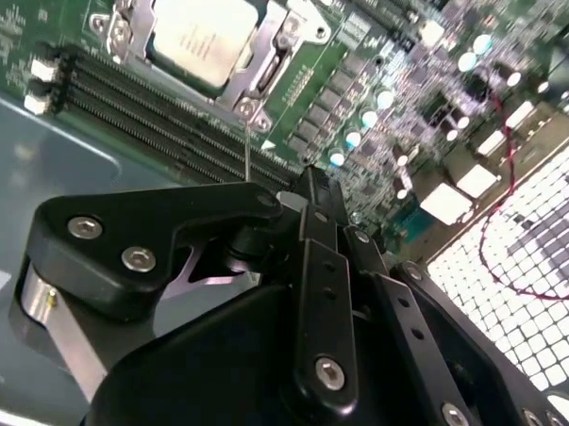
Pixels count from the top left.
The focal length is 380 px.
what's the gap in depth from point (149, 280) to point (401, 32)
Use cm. 10.3 centimetres.
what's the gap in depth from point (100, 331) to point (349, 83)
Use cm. 11.8 centimetres.
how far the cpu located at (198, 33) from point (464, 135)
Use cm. 14.9 centimetres.
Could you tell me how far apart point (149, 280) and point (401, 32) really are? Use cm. 16.3 centimetres.
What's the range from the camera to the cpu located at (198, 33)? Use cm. 17.8 centimetres.
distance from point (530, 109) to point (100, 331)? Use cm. 20.3 centimetres.
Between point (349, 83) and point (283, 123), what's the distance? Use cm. 4.3 centimetres.
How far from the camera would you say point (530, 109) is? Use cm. 17.9 centimetres.
